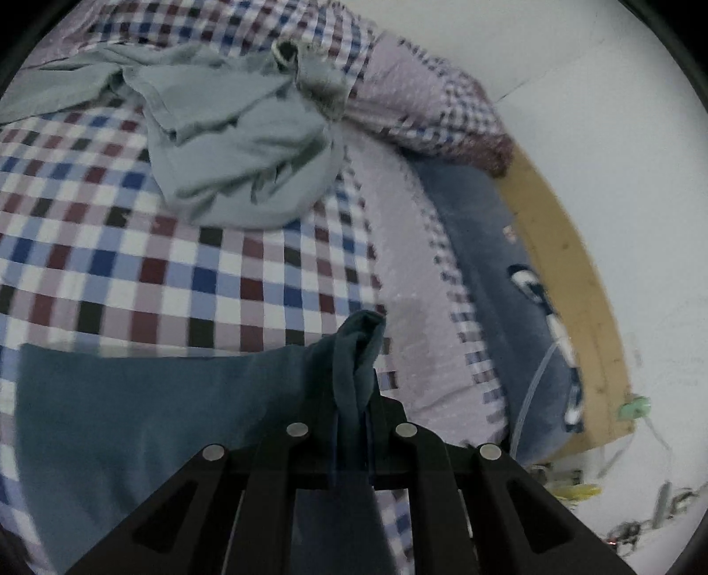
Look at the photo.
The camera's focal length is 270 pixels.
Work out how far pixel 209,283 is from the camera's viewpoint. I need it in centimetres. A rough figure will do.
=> 22cm
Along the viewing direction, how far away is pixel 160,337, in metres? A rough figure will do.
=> 0.17m
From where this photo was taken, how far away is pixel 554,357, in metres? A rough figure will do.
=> 0.47m
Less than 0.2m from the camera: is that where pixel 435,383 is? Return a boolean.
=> False
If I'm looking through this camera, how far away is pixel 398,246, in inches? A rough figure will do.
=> 19in
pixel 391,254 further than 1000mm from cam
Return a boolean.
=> False
